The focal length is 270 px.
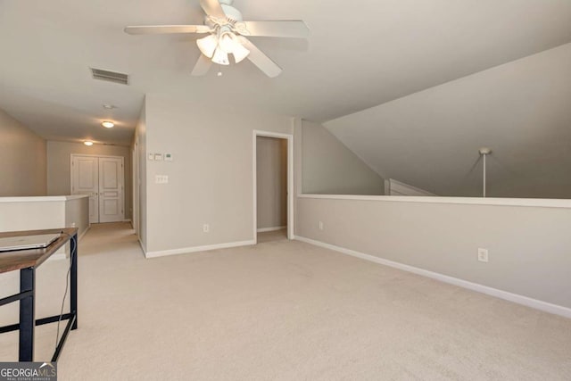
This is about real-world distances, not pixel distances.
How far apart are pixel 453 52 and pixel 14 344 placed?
4.05 metres

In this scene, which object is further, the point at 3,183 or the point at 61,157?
the point at 61,157

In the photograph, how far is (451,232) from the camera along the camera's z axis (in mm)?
2762

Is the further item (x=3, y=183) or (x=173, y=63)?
(x=3, y=183)

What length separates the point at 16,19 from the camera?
1.98 m

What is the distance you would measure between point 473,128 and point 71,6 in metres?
4.54

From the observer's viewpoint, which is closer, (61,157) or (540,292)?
(540,292)

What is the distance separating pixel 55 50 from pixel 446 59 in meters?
3.70

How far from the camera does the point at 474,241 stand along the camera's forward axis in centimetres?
258

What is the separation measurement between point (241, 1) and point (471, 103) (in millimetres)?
3086

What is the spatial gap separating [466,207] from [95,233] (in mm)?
6641

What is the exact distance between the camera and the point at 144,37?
2.24 metres

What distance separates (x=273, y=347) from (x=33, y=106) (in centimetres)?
510

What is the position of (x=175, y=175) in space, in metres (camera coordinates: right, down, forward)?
(-1.60, -0.22, 3.87)

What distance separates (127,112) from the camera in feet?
14.8

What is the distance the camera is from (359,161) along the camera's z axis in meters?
5.91

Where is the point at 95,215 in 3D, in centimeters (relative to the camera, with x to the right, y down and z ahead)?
(-521, 69, 730)

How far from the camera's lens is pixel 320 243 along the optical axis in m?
4.41

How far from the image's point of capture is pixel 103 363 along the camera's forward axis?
58.9 inches

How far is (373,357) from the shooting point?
1551 mm

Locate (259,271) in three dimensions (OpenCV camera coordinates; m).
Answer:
(-0.31, 0.94, 3.09)

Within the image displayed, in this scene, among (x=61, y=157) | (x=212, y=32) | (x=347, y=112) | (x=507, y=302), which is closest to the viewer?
(x=212, y=32)

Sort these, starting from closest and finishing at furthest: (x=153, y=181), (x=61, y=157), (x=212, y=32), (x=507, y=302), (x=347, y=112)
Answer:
(x=212, y=32) → (x=507, y=302) → (x=153, y=181) → (x=347, y=112) → (x=61, y=157)
